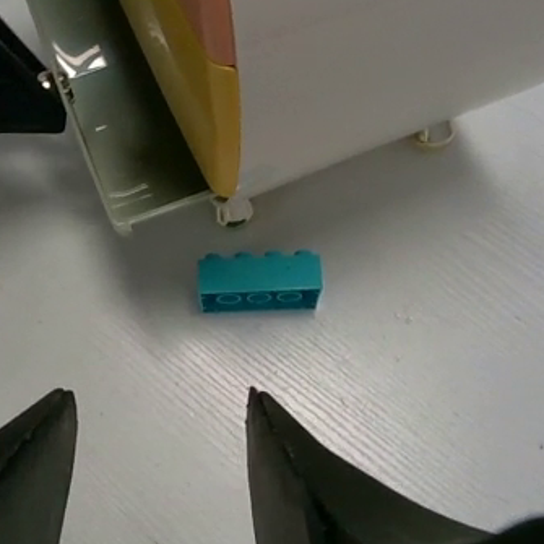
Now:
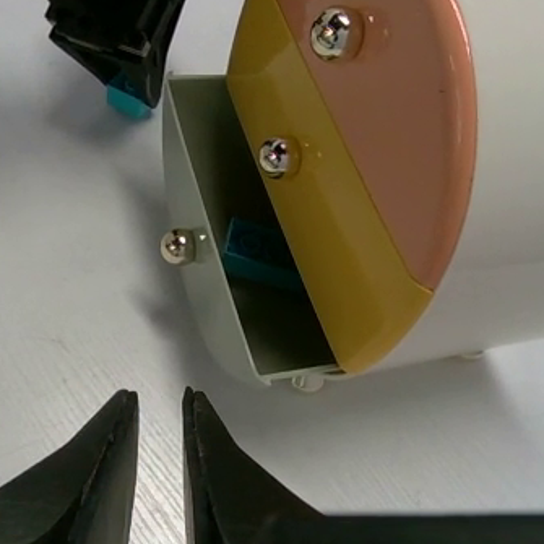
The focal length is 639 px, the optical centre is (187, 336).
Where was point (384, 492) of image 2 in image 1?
[364, 318]
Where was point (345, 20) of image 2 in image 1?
out of view
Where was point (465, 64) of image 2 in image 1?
out of view
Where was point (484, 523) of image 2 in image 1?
on the gripper
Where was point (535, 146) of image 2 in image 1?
out of view
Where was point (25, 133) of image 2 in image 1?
out of view
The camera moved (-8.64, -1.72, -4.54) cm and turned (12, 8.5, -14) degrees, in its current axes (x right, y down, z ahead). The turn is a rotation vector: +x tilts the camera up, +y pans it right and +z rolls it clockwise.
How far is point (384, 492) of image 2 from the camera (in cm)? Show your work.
In image 1: (364, 318)
Lens distortion: small
With the camera's turn undone = (364, 318) rotated by (-12, -8.5, 14) degrees = (251, 483)
Disparity in x = 251 − 384 = -133 px
Pixels from centre = 251 − 187 = 64 px
Depth = (focal length × move right − pixels from centre × move ahead) / disparity = (639 × (-8.64) − 64 × (-4.54)) / (-133) = (-5520.96 − (-290.56)) / (-133) = -5230.4 / (-133) = 39.3 cm
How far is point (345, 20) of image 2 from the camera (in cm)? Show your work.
In image 1: out of view, so can't triangulate
Depth by eye ≈ 25.7 cm
